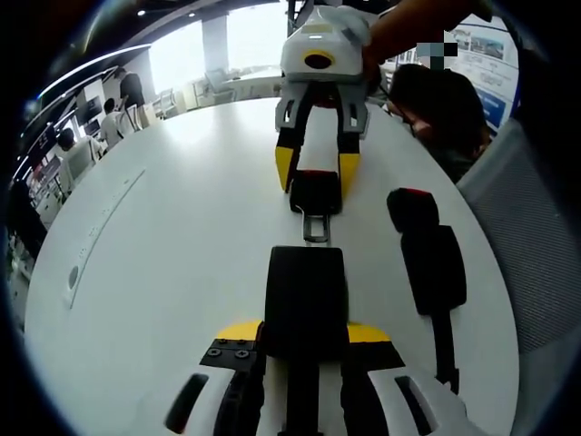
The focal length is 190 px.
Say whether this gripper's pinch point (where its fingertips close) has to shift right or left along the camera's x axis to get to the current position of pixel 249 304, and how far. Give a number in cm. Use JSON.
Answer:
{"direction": "left", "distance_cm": 4.1}

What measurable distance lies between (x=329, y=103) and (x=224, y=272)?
0.730 ft

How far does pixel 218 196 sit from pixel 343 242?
15.0 cm

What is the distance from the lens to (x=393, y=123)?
396mm

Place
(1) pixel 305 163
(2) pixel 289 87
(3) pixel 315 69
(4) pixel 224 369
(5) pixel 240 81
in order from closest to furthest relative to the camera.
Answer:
(4) pixel 224 369
(3) pixel 315 69
(2) pixel 289 87
(1) pixel 305 163
(5) pixel 240 81

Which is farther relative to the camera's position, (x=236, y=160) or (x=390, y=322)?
(x=236, y=160)

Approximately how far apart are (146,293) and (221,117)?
47.8 centimetres

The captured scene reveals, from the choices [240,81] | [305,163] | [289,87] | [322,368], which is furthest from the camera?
[240,81]

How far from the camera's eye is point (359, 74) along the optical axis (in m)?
0.132

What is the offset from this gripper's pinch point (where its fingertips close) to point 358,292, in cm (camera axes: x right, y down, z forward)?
(4.1, -1.1, 2.2)

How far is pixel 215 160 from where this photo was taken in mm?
268

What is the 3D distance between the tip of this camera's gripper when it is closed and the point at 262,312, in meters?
0.033

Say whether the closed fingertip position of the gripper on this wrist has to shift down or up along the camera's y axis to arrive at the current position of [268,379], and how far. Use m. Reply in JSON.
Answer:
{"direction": "down", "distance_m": 0.039}

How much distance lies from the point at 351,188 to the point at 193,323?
0.211 m

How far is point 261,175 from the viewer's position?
23.3cm

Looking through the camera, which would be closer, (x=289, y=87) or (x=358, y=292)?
(x=358, y=292)

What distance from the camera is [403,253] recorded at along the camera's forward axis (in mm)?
156

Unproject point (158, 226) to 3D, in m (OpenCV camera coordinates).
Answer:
(-0.167, -0.005, 0.182)

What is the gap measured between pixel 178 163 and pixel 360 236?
0.314 m

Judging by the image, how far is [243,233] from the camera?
175 millimetres

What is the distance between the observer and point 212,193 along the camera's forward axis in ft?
0.700

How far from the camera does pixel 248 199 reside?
205 millimetres

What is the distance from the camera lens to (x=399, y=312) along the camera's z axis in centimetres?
12.4

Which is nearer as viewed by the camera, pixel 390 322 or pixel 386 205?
pixel 390 322

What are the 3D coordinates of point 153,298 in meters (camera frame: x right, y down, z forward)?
(-0.132, 0.061, 0.129)

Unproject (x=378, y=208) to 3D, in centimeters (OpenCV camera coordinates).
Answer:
(8.5, -2.5, 19.5)
